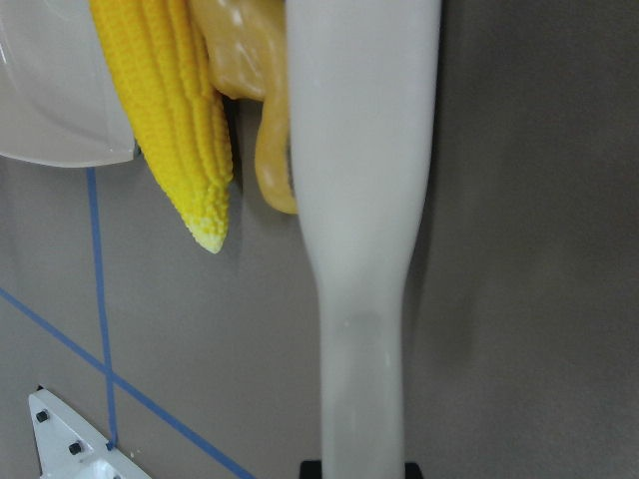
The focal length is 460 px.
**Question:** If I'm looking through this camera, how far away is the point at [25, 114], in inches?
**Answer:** 12.6 in

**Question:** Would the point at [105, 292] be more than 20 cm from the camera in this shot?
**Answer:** yes

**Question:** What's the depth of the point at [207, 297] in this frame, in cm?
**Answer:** 27.3 cm

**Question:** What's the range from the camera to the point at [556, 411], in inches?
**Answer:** 6.7 in

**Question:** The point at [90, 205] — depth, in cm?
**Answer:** 32.4 cm

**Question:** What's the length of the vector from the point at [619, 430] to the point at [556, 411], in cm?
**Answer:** 2.0 cm

